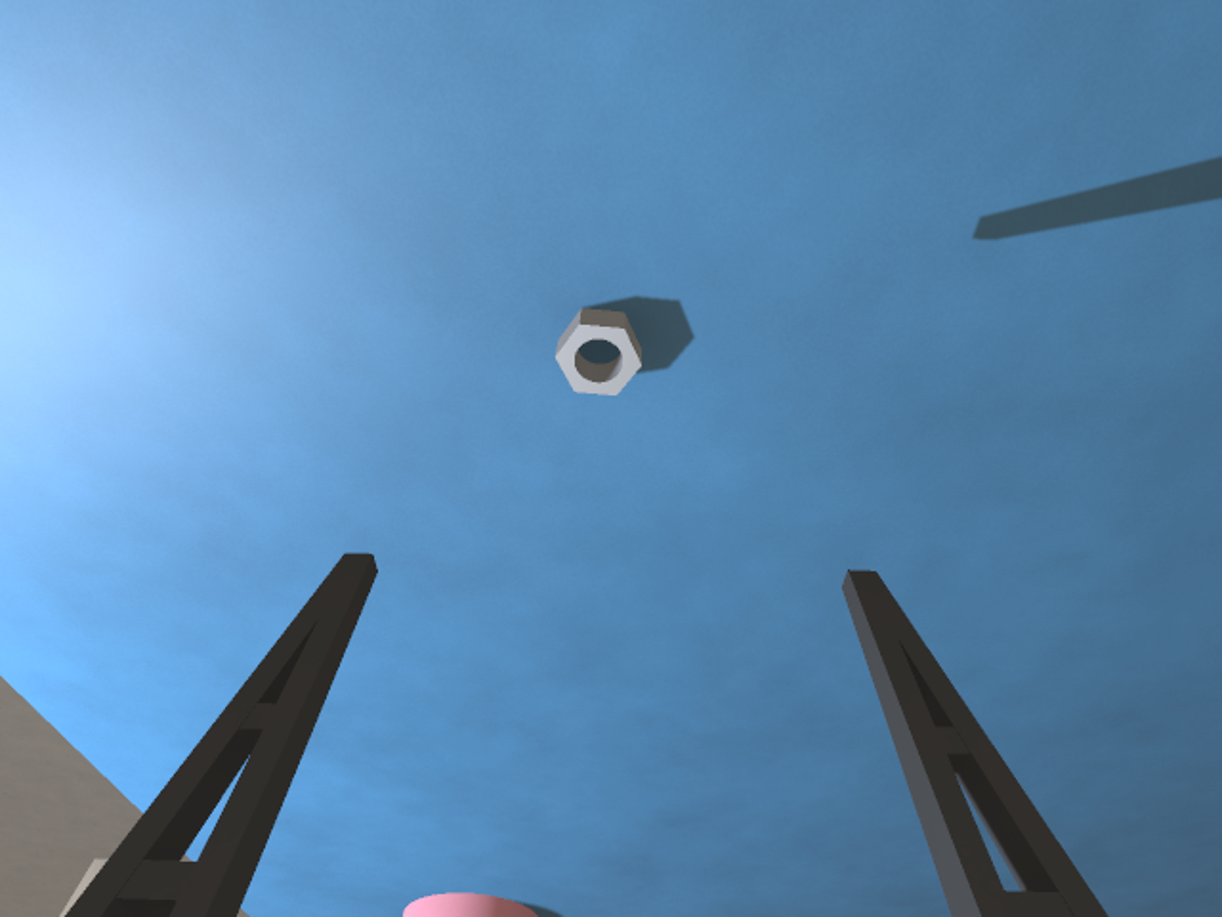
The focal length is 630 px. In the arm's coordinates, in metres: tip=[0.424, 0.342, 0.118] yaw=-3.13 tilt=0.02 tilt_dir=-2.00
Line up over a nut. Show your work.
Nut: pixel (592, 371)
Where the gripper would land: (615, 341)
Gap right in the image: about -0.006 m
Gap up in the image: about -0.006 m
Image right, in the arm's axes = (cos(yaw), sin(yaw)) = (cos(-3.13), sin(-3.13)) = (-1.000, -0.012)
Image up, in the arm's axes = (-sin(yaw), cos(yaw)) = (0.012, -1.000)
Move = gap right * image right + gap up * image up = -0.006 * (-1.000, -0.012) + (-0.006) * (0.012, -1.000) = (0.006, 0.006) m
Goal = tip + move = (0.424, 0.342) + (0.006, 0.006) = (0.430, 0.348) m
Distance to move = sqrt(0.006^2 + 0.006^2) = 0.008 m
Lined up already (within 0.02 m)? 0.008 < 0.02, so yes
